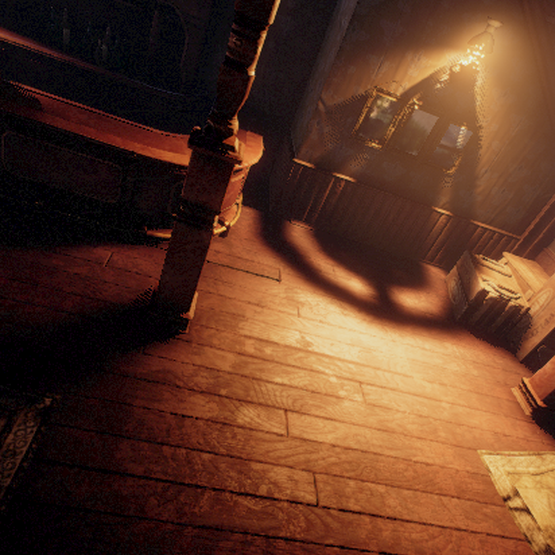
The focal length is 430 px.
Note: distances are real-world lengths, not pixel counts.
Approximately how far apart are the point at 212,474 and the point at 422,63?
495 cm

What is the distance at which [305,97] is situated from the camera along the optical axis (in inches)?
247

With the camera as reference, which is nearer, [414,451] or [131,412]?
[131,412]

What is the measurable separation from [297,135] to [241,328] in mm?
3262

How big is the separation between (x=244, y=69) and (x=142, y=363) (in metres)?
2.22

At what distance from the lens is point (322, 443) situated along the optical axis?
3.33 metres

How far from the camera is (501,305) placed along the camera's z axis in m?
5.41

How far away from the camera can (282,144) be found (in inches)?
270

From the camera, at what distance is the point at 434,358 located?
477 cm

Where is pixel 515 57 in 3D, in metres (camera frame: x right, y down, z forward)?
(2.77, -2.57, 5.14)

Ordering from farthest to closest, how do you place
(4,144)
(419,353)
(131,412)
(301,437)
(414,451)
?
(419,353) → (4,144) → (414,451) → (301,437) → (131,412)

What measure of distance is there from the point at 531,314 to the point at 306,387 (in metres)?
3.40

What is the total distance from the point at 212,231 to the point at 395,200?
368 centimetres

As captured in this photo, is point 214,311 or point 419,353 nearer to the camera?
point 214,311

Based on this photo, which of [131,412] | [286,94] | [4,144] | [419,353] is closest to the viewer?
[131,412]

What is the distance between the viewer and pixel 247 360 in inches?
148

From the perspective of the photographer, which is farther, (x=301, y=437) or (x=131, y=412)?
(x=301, y=437)

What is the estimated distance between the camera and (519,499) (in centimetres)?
355

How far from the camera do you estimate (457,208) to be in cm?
625

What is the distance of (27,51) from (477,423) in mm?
6670

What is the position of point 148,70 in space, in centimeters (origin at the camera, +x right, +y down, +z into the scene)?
(-176, -282, 592)

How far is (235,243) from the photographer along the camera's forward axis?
523cm

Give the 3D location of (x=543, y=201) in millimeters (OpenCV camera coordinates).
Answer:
(3786, -1078, 6230)
